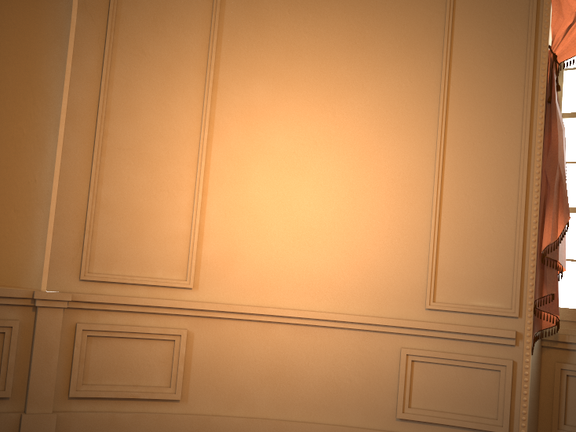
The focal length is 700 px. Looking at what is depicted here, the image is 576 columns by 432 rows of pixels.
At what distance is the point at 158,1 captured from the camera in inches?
179

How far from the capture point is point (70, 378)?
4211 mm

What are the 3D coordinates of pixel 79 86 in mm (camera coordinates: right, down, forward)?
(-1292, -805, 4309)

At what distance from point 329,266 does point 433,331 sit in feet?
2.55

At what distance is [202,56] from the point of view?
4602 mm

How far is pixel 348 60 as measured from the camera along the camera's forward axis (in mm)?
4712

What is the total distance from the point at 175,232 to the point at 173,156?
0.49 m

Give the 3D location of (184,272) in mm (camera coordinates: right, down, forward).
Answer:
(-671, 367, 4482)

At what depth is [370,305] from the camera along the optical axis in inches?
179

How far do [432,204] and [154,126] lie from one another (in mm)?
1872

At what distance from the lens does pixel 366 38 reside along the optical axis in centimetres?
472

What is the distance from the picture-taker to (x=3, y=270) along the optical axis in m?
4.36

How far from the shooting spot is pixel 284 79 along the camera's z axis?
4.69 meters

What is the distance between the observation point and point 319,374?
4.53m

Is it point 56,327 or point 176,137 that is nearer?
point 56,327

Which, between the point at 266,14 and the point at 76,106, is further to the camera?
the point at 266,14

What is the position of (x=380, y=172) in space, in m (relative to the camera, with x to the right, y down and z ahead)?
(0.61, -0.29, 4.63)

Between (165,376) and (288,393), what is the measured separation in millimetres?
802

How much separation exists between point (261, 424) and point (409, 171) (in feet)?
6.24

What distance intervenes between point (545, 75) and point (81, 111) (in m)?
2.91

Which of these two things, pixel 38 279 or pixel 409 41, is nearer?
pixel 38 279
